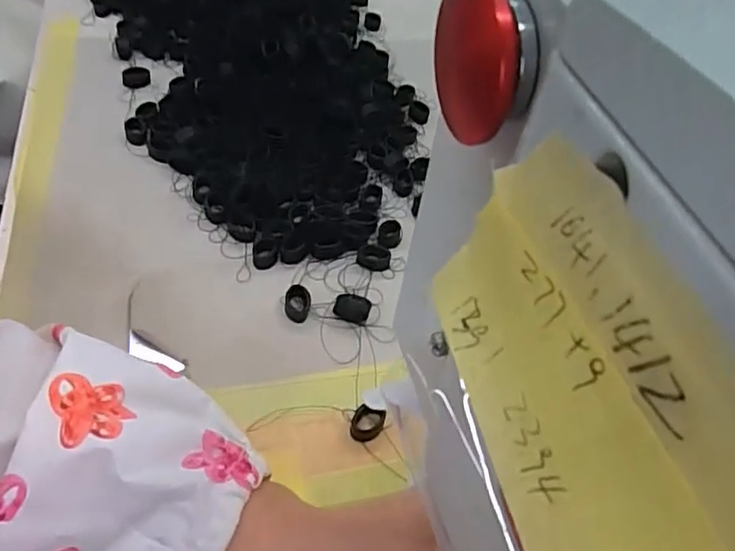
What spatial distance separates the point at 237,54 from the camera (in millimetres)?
488

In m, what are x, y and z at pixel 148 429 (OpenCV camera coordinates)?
(-0.082, 0.057, 0.229)

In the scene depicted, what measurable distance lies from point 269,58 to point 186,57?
0.07 m

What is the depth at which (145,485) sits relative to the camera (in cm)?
21.5

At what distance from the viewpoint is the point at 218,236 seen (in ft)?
1.27

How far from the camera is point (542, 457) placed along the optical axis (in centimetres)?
7.9

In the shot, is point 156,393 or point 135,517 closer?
point 135,517

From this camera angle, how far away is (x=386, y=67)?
1.750 feet

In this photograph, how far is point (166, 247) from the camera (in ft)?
1.24

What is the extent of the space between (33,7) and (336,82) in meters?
0.44

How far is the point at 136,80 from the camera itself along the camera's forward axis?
0.48 metres

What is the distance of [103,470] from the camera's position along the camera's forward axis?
0.21 m

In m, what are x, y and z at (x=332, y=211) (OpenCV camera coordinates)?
(-0.024, -0.043, 0.409)

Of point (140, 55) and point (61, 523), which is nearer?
point (61, 523)

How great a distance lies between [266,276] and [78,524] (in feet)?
0.58

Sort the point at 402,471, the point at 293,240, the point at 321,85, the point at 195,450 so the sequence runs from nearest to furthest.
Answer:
the point at 195,450 < the point at 402,471 < the point at 293,240 < the point at 321,85

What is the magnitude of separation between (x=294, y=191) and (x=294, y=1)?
0.939 ft

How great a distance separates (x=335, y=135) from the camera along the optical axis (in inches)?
17.97

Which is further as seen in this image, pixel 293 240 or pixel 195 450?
pixel 293 240

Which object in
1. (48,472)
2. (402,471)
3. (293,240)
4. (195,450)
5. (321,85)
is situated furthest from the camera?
(321,85)

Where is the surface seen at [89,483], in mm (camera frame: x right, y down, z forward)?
(-95, 71, 210)

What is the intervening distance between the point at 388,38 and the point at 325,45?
11.0 cm

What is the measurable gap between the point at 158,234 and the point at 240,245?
5.2 cm
